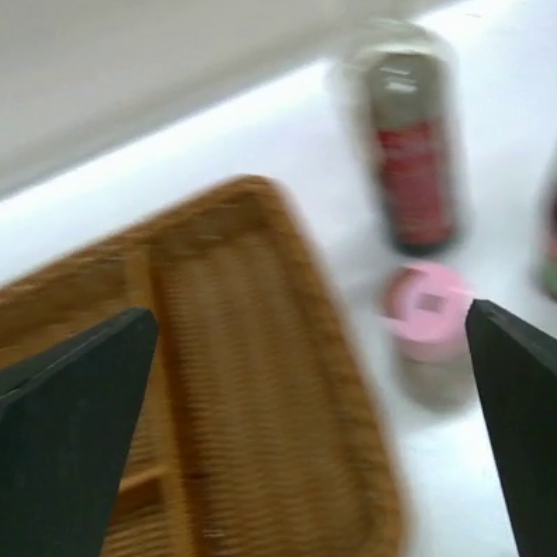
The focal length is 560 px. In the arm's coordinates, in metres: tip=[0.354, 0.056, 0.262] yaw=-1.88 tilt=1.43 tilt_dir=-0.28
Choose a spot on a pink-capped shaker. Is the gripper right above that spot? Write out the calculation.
Pink-capped shaker: pixel (428, 310)
Where the gripper would land: (421, 471)
Error right in the picture ≈ 0.024 m
Error up in the picture ≈ 0.060 m
Picture right, in the arm's axes = (cos(yaw), sin(yaw)) = (cos(-1.88), sin(-1.88)) = (-0.304, -0.953)
Picture up, in the arm's axes = (-sin(yaw), cos(yaw)) = (0.953, -0.304)
Move = error right × picture right + error up × picture up = 0.024 × (-0.304, -0.953) + 0.060 × (0.953, -0.304) = (0.050, -0.041) m
Goal = tip + move = (0.354, 0.056) + (0.050, -0.041) = (0.404, 0.015) m
Distance to move = √(0.050² + (-0.041)²) = 0.065 m
Lined up (within 0.02 m)? 0.065 ≥ 0.02, so no
